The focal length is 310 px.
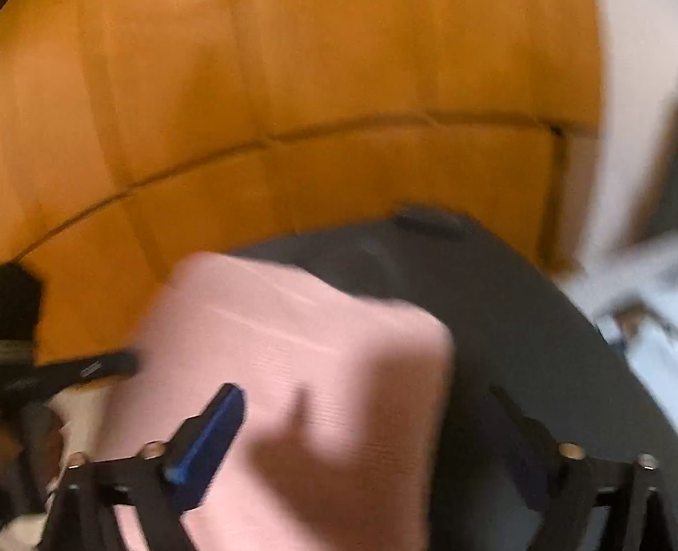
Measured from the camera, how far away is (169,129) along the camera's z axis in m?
0.531

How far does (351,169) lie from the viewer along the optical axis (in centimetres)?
63.3

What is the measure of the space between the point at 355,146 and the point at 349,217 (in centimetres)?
16.3

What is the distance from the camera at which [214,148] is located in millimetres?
572

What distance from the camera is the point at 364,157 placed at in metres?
0.625

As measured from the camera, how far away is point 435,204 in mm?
696

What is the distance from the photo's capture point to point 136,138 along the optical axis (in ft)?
1.705

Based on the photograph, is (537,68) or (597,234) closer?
(537,68)

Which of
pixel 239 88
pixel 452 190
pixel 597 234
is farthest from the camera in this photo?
pixel 597 234

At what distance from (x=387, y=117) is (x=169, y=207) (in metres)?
0.523

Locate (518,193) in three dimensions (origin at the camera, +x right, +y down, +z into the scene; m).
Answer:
(0.480, -0.232, 0.706)

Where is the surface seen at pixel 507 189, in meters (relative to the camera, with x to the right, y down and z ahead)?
(0.439, -0.236, 0.698)

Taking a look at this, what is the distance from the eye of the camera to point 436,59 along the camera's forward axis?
522 mm

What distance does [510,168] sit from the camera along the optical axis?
67.0 cm

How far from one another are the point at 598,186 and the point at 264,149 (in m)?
1.064

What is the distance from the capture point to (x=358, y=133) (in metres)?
0.597

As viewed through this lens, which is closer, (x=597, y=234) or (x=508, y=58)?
(x=508, y=58)

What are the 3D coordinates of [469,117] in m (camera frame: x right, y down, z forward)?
(0.296, -0.376, 0.598)

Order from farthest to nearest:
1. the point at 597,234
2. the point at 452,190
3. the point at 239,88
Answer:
the point at 597,234 → the point at 452,190 → the point at 239,88

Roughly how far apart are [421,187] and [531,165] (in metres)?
0.338

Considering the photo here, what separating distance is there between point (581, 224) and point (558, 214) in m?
0.163

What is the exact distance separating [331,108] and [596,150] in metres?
0.863

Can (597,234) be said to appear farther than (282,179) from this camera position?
Yes
